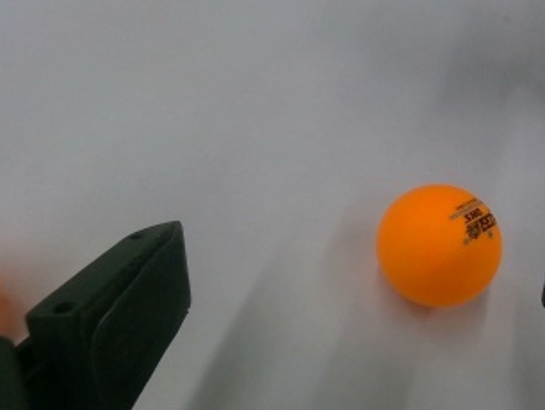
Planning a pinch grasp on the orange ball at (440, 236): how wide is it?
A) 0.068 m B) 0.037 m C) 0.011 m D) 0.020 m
B)
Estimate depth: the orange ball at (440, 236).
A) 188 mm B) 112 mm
B)
